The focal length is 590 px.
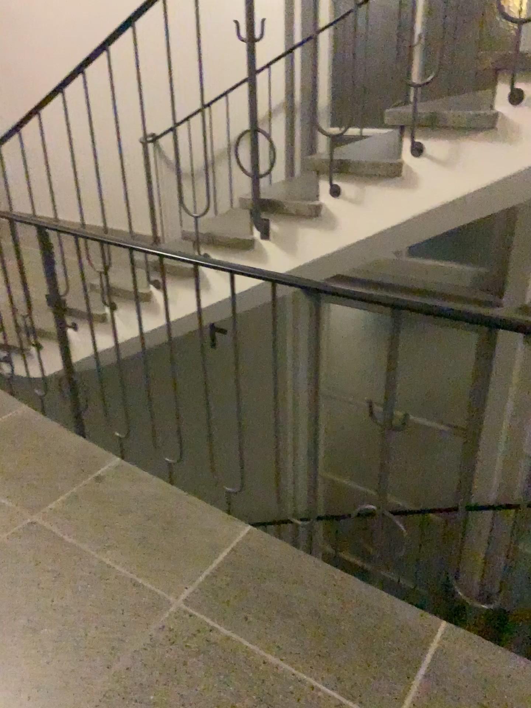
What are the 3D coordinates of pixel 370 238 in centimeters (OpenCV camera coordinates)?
(40, -41, 222)

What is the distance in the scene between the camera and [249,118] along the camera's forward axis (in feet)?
7.84

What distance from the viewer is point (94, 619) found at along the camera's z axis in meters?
1.68

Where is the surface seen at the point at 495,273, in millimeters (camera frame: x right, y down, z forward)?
(1521, -478, 3895)

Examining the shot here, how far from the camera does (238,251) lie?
2471 mm

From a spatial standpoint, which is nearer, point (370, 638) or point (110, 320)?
point (370, 638)

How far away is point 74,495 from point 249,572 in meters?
0.75

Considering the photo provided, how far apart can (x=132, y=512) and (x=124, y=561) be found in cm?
23

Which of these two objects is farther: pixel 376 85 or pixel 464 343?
pixel 464 343

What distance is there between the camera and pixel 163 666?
1.54m

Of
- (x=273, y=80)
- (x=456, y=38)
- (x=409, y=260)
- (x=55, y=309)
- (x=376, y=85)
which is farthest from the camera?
(x=409, y=260)

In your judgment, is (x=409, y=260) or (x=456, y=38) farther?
(x=409, y=260)

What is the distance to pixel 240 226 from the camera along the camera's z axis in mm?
2660

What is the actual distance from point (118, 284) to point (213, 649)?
1.74 meters

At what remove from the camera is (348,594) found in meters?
1.74

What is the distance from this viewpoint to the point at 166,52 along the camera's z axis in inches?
104

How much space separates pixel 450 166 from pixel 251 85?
128 cm

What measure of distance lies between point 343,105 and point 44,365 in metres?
2.32

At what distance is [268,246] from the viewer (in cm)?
238

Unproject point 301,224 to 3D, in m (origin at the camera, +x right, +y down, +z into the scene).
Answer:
(0.14, -0.47, 2.29)

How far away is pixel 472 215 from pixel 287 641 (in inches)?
61.4

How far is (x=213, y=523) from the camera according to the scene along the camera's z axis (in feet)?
6.64

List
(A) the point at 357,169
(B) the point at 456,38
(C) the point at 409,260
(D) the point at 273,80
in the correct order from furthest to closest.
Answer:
(C) the point at 409,260 → (D) the point at 273,80 → (B) the point at 456,38 → (A) the point at 357,169
